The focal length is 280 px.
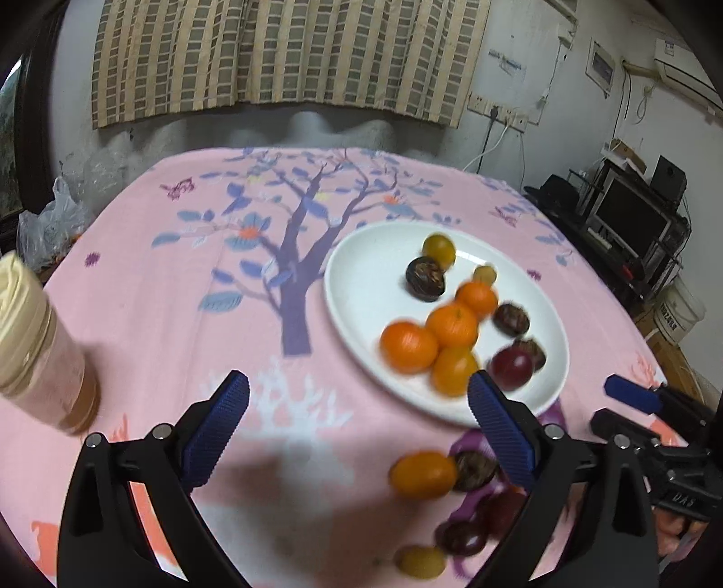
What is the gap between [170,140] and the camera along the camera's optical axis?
75.1 cm

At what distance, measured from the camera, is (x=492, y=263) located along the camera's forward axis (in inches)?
12.75

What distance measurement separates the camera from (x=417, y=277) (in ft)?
0.846

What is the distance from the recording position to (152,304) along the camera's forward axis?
8.20 inches

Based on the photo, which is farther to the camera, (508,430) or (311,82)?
(311,82)

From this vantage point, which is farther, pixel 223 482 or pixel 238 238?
pixel 238 238

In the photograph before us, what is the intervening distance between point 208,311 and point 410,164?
0.551 meters

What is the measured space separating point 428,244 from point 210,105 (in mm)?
774

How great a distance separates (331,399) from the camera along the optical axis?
188 mm

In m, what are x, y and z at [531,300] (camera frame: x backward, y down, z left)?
(-0.286, 0.003, -0.207)

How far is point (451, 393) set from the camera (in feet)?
0.591

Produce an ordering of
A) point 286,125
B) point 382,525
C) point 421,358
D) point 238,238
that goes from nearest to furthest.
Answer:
1. point 382,525
2. point 421,358
3. point 238,238
4. point 286,125

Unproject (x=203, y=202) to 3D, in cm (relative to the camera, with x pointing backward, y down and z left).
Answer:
(-34.1, -13.8, 22.3)

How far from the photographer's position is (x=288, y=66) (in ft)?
1.991

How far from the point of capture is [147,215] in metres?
0.298

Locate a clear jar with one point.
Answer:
(40,358)

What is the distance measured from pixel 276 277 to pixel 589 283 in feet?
1.654

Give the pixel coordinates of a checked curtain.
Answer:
[279,54]

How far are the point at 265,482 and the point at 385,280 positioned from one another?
21.2cm
